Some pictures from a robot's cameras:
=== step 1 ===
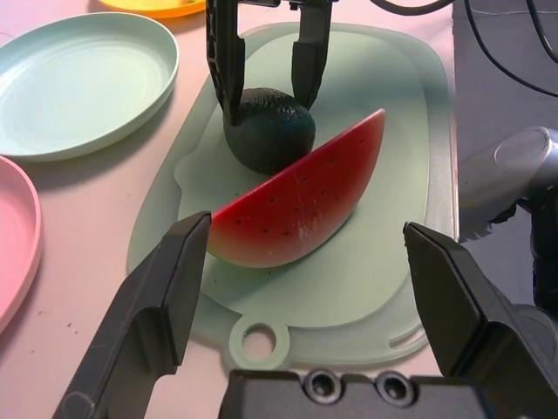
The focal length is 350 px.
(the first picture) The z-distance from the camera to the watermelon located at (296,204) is 0.184 m.
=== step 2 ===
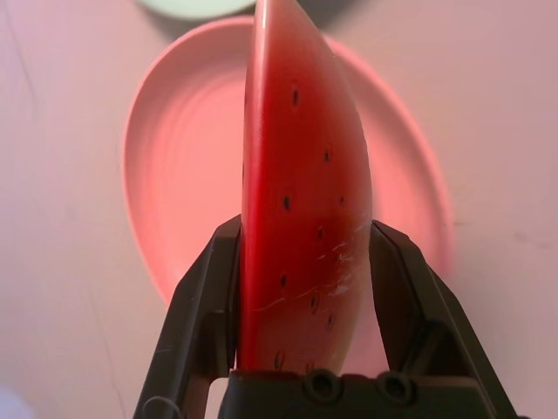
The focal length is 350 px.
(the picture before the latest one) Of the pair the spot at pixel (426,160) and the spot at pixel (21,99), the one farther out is the spot at pixel (21,99).
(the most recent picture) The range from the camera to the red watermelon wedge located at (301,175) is 0.084 m.
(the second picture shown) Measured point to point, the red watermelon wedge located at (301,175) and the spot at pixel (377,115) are 0.079 m apart.
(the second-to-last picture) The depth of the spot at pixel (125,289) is 0.083 m.
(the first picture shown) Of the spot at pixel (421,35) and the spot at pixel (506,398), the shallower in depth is the spot at pixel (506,398).
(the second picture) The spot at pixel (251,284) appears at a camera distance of 0.078 m.
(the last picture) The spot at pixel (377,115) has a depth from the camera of 0.146 m.
